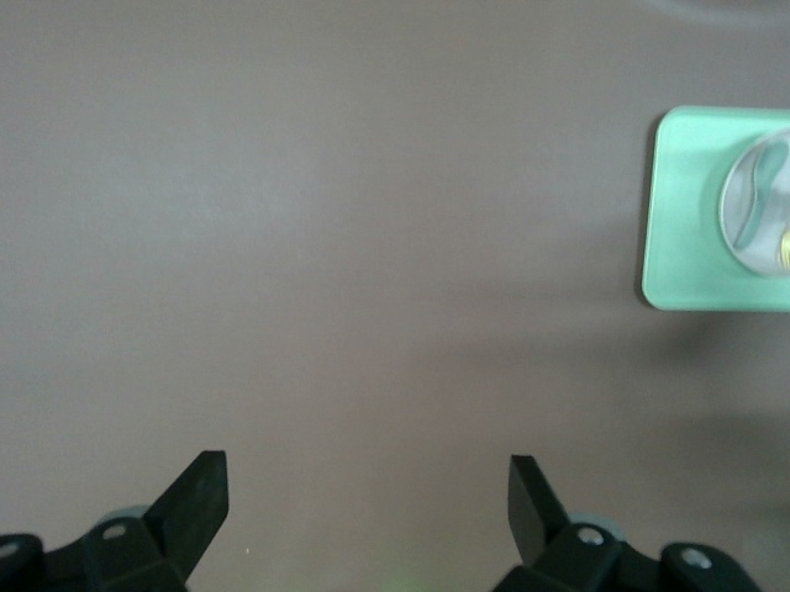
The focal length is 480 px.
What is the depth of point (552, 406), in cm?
67.5
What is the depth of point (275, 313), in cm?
63.6
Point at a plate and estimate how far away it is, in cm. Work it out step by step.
Position in the image: (748, 185)
Edges: (754, 143), (754, 271)
Apparent size = 271 - 143 = 128 px
Physical size ≈ 17.0 cm
Distance = focal length × physical size / apparent size = 480 × 17.0 / 128 = 63.8 cm
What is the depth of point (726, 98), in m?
0.632
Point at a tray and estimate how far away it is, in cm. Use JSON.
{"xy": [686, 247], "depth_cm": 65.2}
